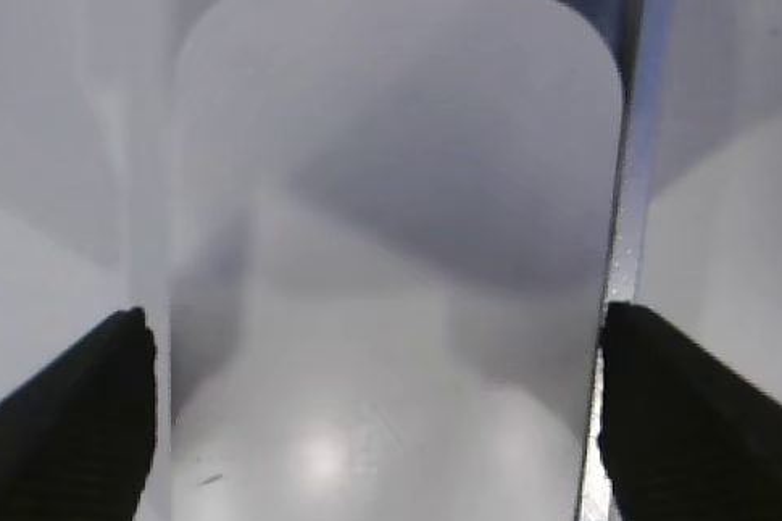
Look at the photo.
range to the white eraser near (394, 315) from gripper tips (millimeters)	12
